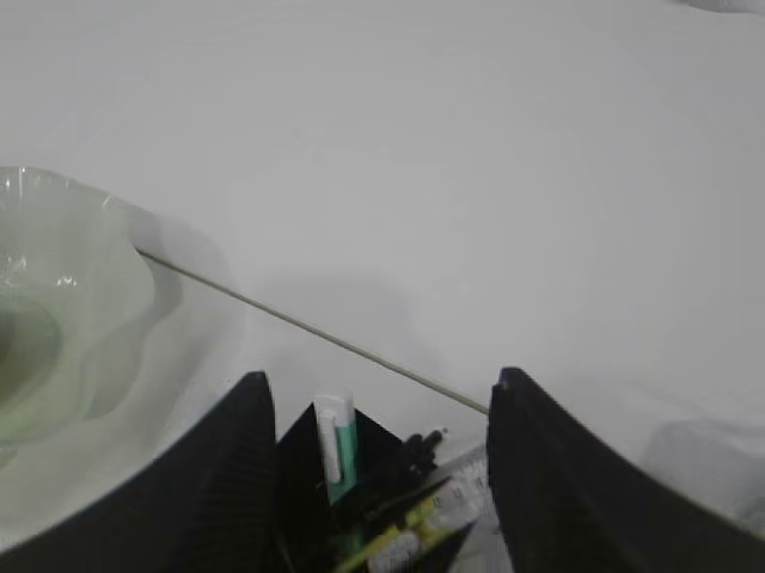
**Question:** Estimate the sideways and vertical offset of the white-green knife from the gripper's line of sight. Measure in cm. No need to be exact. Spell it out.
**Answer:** left: two centimetres, down: eight centimetres

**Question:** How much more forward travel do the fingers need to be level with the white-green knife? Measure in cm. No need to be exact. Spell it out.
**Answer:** eight centimetres

